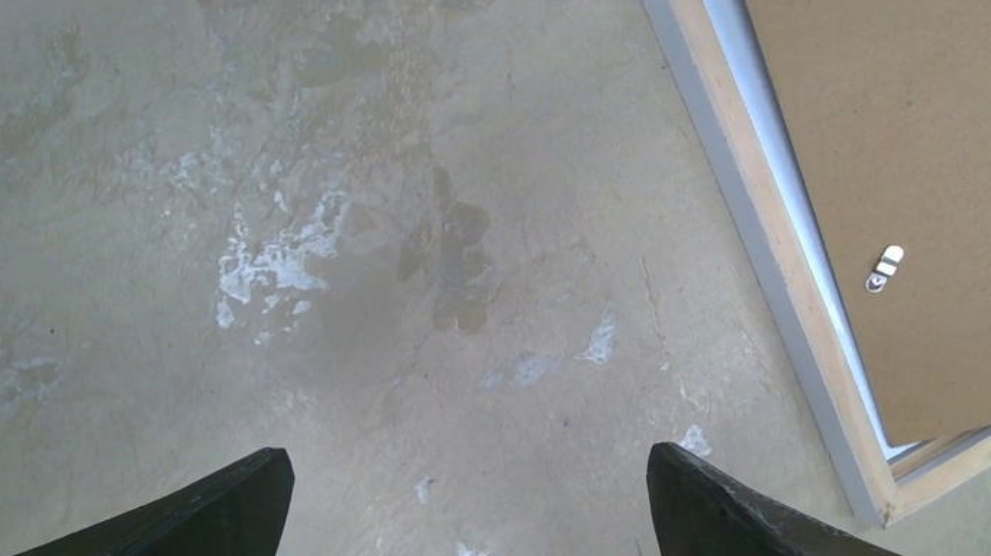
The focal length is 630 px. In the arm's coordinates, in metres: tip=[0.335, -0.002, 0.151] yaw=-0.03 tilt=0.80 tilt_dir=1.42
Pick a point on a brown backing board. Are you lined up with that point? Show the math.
Brown backing board: pixel (942, 93)
Where the gripper would land, going straight down: (445, 396)
Error right in the picture ≈ 0.202 m
Error up in the picture ≈ 0.129 m
Picture right, in the arm's axes = (cos(yaw), sin(yaw)) = (cos(-0.03), sin(-0.03)) = (1.000, -0.030)
Picture up, in the arm's axes = (-sin(yaw), cos(yaw)) = (0.030, 1.000)
Move = error right * picture right + error up * picture up = 0.202 * (1.000, -0.030) + 0.129 * (0.030, 1.000) = (0.206, 0.123) m
Target = tip + move = (0.335, -0.002) + (0.206, 0.123) = (0.541, 0.121) m
Distance to move = sqrt(0.206^2 + 0.123^2) = 0.240 m
Lined up (within 0.02 m)? 0.240 >= 0.02, so no
